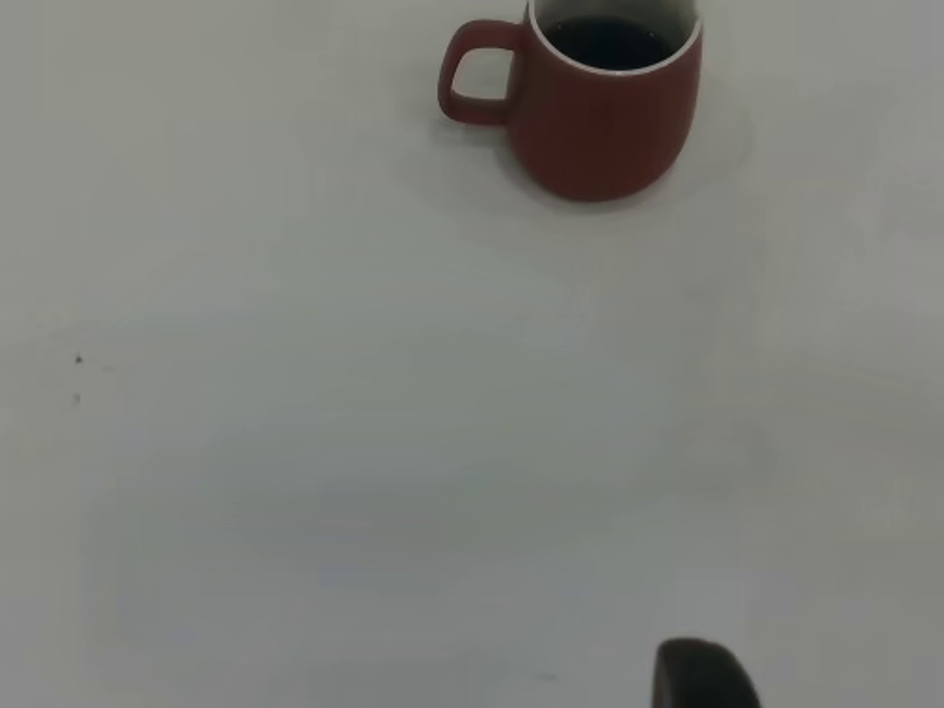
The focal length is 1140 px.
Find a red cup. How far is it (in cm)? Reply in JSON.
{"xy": [604, 112], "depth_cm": 51.4}
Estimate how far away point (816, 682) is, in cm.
47.4
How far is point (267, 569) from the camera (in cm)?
49.7
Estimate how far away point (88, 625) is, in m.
0.49
